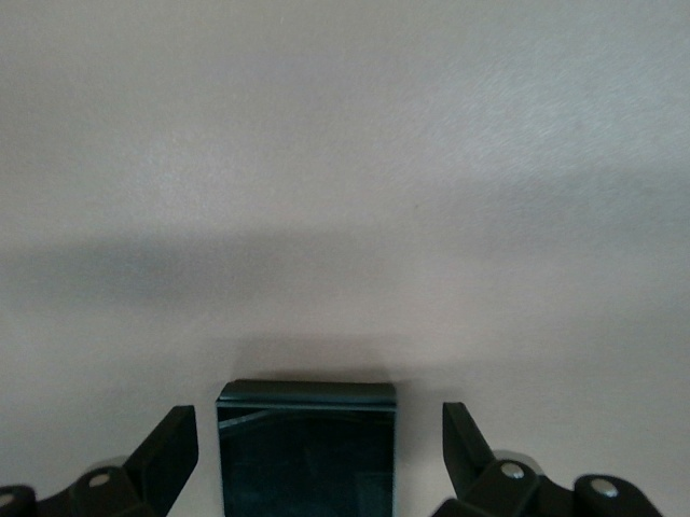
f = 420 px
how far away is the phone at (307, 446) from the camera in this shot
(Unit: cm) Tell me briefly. 16.1 centimeters, roughly.
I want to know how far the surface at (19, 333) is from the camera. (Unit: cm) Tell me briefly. 17.8 centimeters, roughly.
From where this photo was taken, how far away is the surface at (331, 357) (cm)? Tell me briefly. Roughly 17.3 centimeters.
